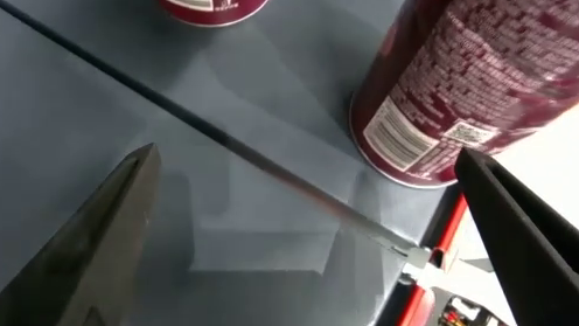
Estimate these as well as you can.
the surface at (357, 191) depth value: 7.0 in.
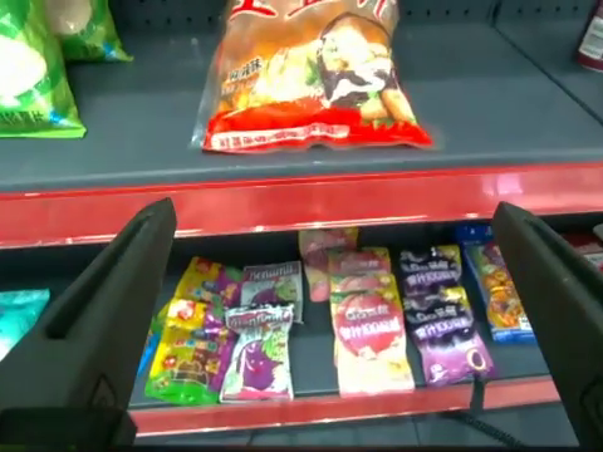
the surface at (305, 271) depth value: 29.1 in.
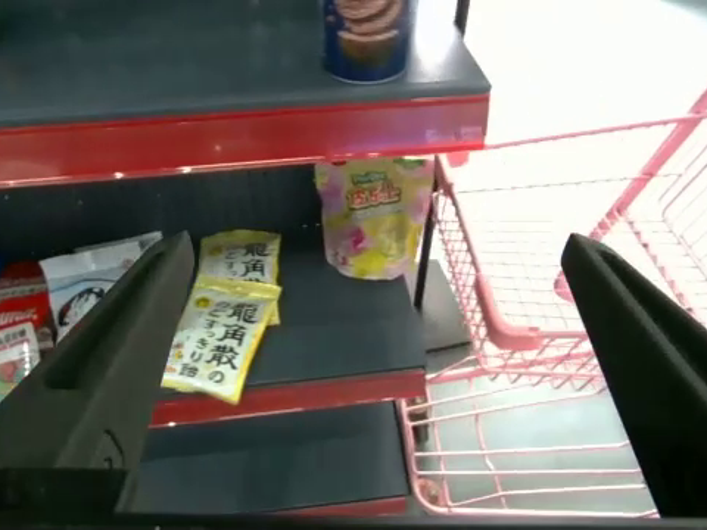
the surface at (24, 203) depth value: 29.0 in.
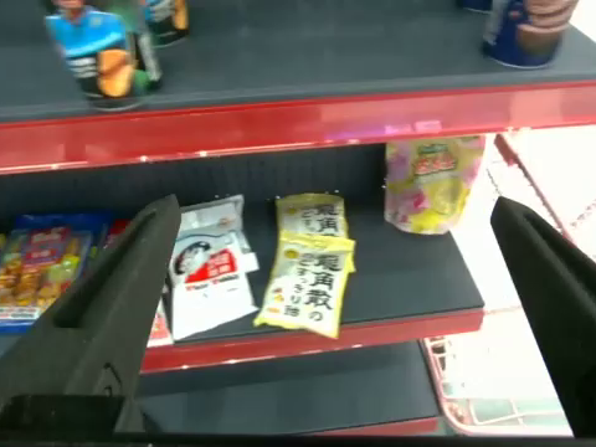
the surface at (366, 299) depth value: 26.9 in.
